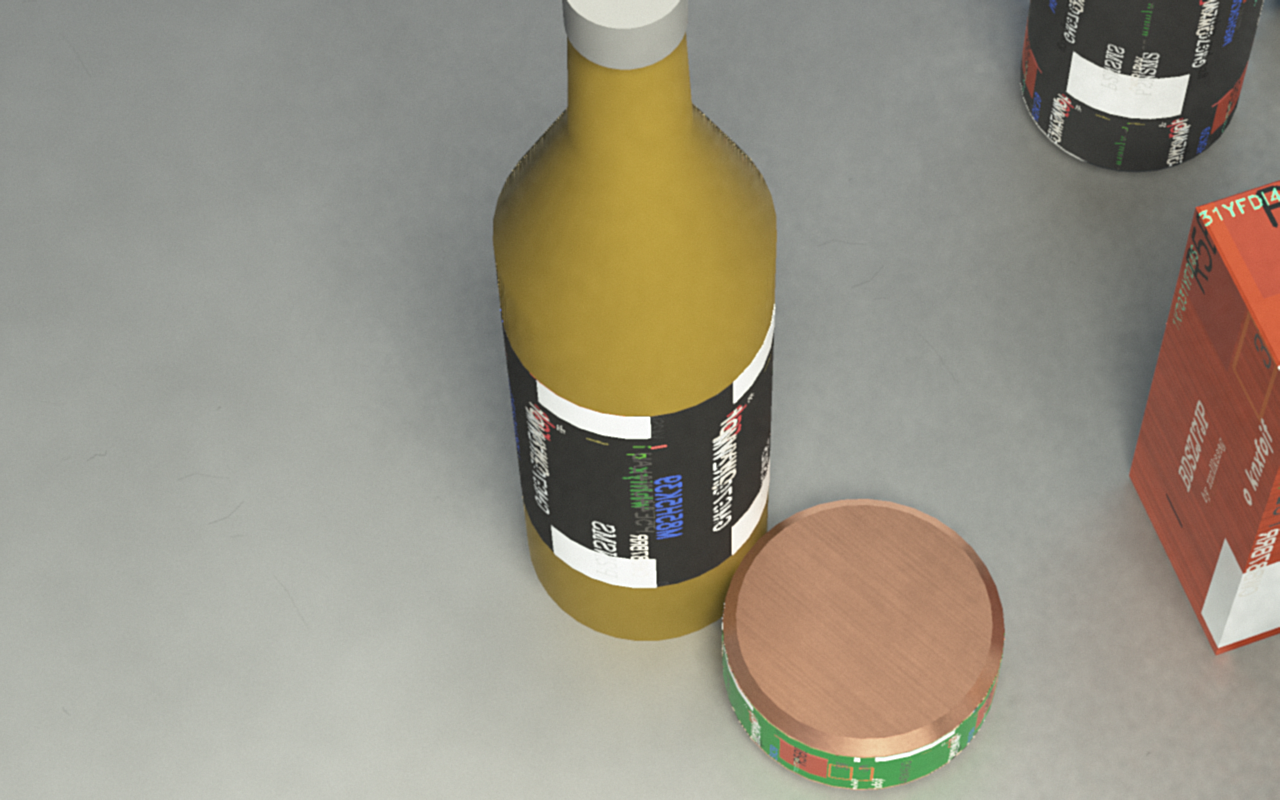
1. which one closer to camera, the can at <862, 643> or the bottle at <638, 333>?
bottle
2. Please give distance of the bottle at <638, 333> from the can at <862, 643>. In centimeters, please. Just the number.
17.0
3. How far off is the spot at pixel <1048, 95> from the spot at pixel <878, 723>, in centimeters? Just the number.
23.5
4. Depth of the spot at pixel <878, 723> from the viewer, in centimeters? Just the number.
96.5
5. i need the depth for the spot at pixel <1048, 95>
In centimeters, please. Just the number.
107.8
